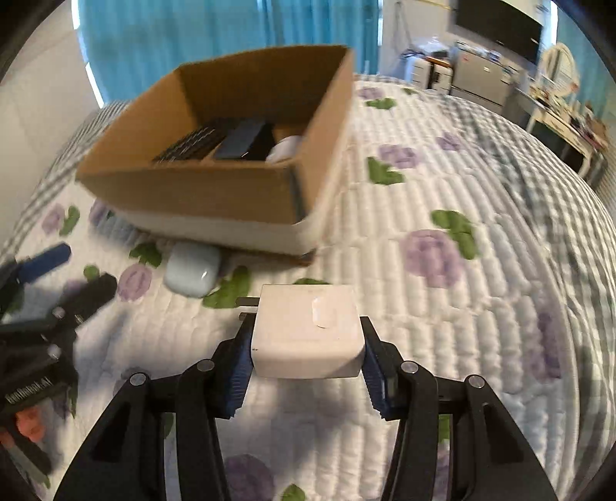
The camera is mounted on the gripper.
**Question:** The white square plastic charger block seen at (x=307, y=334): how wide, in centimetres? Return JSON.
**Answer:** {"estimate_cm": 5}

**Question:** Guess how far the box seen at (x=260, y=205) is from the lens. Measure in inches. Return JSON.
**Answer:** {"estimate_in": 5}

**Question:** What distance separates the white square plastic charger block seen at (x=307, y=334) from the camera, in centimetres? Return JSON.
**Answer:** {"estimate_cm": 10}

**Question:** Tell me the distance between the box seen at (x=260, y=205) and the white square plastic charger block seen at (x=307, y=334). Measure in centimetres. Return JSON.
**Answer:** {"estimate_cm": 7}

